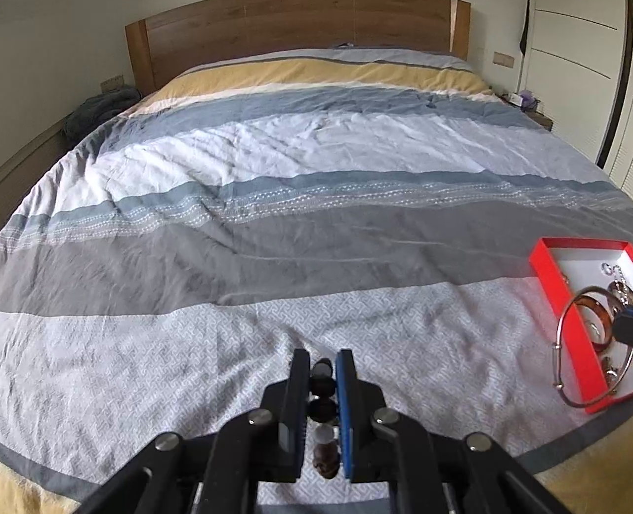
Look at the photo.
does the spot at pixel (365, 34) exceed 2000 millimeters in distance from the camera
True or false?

false

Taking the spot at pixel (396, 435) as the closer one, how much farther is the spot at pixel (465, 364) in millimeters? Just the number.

158

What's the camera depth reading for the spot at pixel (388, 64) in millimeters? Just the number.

1105

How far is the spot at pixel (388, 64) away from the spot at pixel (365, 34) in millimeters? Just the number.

383

